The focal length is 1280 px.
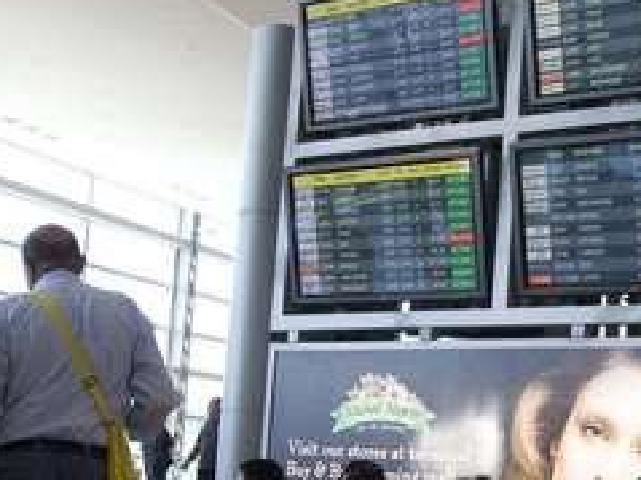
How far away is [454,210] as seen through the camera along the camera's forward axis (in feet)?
17.4

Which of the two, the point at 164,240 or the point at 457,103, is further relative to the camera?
the point at 164,240

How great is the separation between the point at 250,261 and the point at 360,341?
74 cm

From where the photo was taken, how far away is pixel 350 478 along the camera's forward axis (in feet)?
16.2

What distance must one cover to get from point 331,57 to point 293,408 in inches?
62.2

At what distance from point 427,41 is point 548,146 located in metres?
0.83

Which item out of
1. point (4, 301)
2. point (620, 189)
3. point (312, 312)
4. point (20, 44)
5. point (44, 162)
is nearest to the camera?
point (4, 301)

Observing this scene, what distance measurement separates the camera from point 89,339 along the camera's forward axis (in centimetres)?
392

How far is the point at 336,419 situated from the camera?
547 cm

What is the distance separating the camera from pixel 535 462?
4816 millimetres

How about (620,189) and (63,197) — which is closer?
(620,189)

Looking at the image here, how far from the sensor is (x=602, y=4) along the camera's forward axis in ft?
16.5

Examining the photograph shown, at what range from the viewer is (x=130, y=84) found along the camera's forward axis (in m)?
15.5

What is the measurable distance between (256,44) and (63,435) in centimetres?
299

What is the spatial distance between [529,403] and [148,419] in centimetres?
160

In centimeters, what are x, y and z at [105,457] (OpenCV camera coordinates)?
(-63, 65, 387)

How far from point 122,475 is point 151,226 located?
65.7 feet

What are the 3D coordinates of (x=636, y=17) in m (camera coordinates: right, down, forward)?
(1.23, -0.87, 4.94)

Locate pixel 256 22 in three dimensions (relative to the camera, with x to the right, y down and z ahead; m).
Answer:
(-0.58, -2.03, 12.43)

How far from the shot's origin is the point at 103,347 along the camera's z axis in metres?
3.93

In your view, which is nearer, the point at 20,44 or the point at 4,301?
the point at 4,301

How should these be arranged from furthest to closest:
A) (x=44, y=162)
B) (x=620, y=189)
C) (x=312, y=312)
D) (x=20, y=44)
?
(x=44, y=162) → (x=20, y=44) → (x=312, y=312) → (x=620, y=189)

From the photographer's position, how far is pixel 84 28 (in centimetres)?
1345
